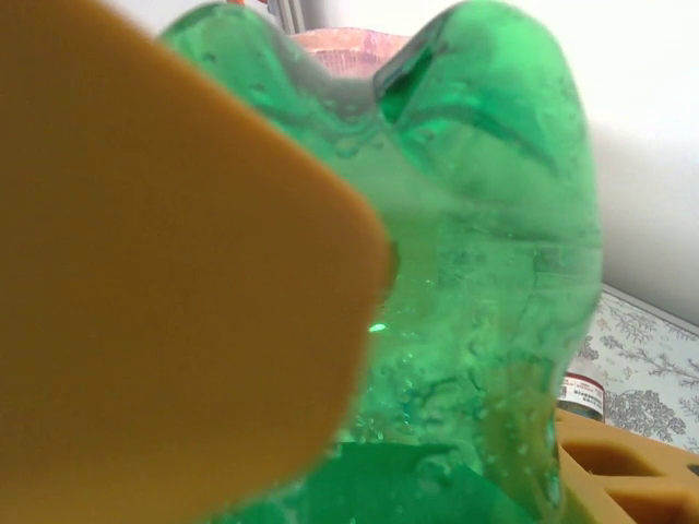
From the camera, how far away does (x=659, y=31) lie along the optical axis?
15.68 inches

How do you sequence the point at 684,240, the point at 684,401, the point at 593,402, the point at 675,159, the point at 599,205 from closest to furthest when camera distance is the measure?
the point at 593,402, the point at 684,401, the point at 675,159, the point at 684,240, the point at 599,205

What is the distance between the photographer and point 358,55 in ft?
1.544

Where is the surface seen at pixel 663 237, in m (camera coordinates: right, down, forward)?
(0.360, -0.027, 0.491)

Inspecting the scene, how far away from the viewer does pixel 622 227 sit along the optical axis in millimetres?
524

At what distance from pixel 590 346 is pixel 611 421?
8.8 cm

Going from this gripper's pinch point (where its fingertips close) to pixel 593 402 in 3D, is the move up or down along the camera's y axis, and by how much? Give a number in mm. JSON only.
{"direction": "down", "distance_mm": 86}

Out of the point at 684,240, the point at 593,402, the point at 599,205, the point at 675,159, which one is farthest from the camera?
the point at 599,205

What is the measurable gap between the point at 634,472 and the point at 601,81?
509 millimetres

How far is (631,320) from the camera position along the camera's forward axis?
488 millimetres

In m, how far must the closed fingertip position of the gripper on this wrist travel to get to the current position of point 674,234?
0.535

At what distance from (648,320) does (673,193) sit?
14.3 centimetres

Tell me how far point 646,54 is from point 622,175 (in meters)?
0.131

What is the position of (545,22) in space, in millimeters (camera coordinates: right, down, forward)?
(216, -265, 472)

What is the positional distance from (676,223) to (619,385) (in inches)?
7.64

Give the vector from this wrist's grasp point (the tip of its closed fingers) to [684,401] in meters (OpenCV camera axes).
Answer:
(0.322, 0.102, 0.319)

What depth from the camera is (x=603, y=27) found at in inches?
16.98

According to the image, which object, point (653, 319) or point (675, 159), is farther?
point (653, 319)

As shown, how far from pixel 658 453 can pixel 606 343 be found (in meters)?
0.474

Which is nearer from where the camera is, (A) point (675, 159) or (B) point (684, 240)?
(A) point (675, 159)

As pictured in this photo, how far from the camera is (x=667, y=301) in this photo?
1.730ft

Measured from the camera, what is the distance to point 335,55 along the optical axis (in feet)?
1.575

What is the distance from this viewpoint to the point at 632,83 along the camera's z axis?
436 millimetres

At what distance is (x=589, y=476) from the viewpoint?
6.1 centimetres

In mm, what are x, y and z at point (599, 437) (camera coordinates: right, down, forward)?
(42, 30, 72)

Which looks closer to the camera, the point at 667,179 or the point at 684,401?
the point at 684,401
